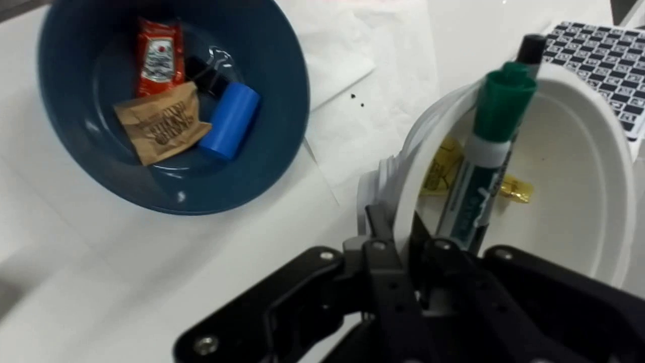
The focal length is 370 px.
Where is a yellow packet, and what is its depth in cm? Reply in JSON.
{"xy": [516, 189], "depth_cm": 22.6}
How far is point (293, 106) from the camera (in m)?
0.29
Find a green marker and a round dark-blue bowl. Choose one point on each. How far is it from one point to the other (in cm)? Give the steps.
Green marker: pixel (507, 91), depth ≈ 13.4 cm
Round dark-blue bowl: pixel (193, 184), depth ≈ 27.9 cm
Difference across the image ≈ 16.9 cm
Depth difference = 27.9 - 13.4 = 14.5 cm
Distance = √(difference across the image² + depth difference²) = √(16.9² + 14.5²) = 22.3 cm
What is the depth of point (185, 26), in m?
0.28
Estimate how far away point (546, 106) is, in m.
0.20
